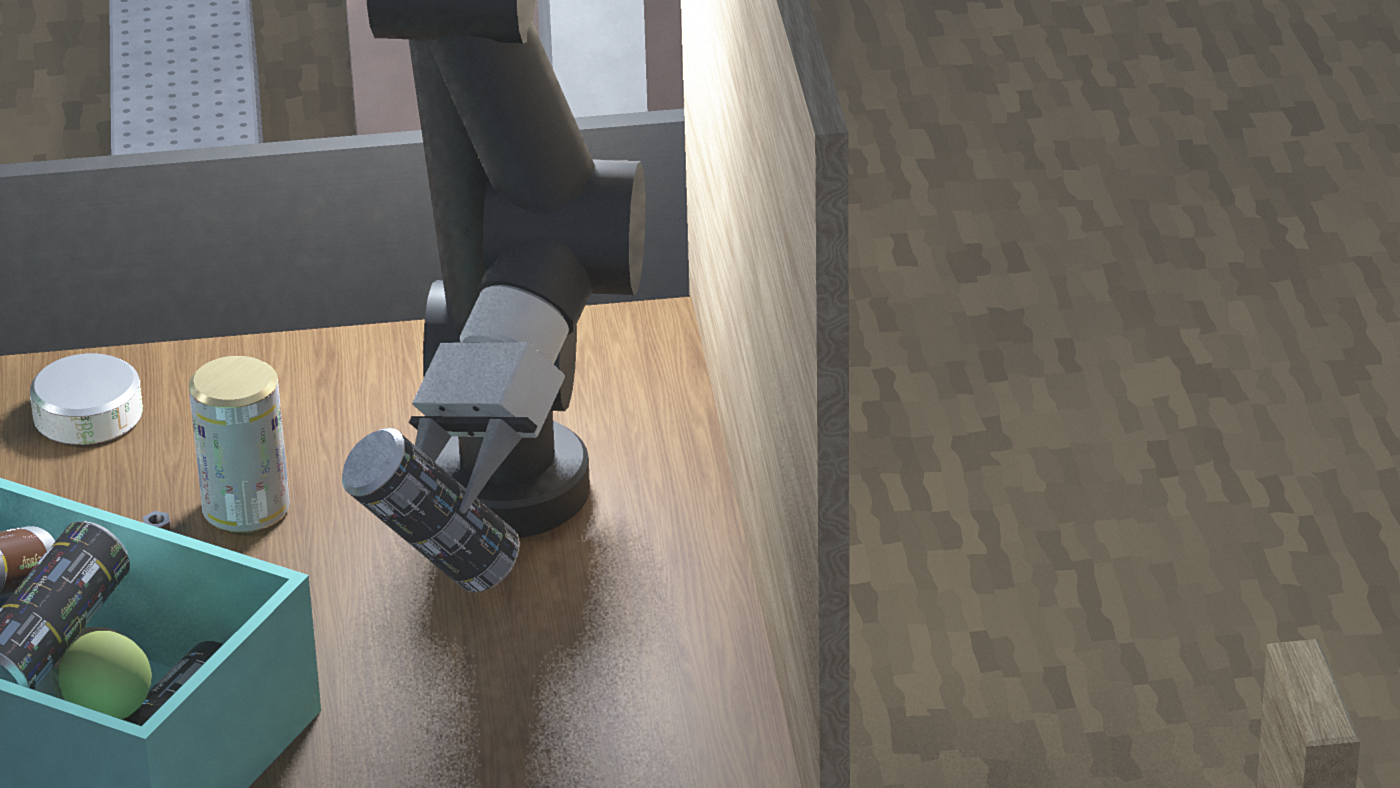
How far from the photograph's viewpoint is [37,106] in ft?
18.081

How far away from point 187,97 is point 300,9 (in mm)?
744

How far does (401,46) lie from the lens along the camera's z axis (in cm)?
519.0

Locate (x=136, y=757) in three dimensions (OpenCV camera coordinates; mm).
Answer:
(-373, 241, 2744)

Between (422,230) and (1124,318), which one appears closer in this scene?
(422,230)

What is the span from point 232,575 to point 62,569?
12.3cm

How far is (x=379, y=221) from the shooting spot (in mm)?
3415

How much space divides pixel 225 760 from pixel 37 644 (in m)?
0.150

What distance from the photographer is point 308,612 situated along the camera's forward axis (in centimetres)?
288.7

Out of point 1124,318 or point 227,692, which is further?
point 1124,318

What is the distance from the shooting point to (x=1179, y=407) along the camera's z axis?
15.989 feet

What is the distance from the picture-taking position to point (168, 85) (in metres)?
5.018

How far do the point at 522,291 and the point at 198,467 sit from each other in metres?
0.396

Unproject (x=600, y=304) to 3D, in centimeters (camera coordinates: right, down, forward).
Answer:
(-8.1, -7.3, 336.8)

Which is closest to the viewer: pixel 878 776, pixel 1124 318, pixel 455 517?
pixel 455 517

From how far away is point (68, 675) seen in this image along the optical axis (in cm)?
282.5

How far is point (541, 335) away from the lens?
2.825 m

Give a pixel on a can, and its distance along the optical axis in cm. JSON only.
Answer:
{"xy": [58, 601], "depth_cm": 283.1}
